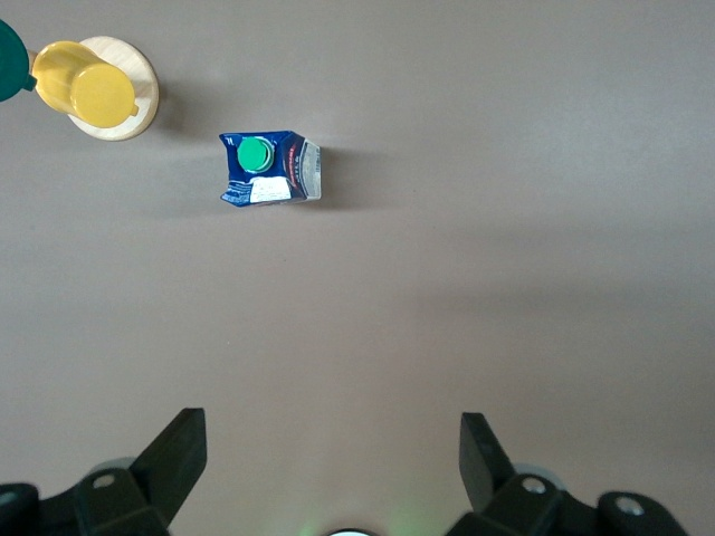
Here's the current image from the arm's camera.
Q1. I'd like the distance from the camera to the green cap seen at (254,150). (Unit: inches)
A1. about 15.6 in

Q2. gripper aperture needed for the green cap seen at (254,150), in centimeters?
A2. about 3.2 cm

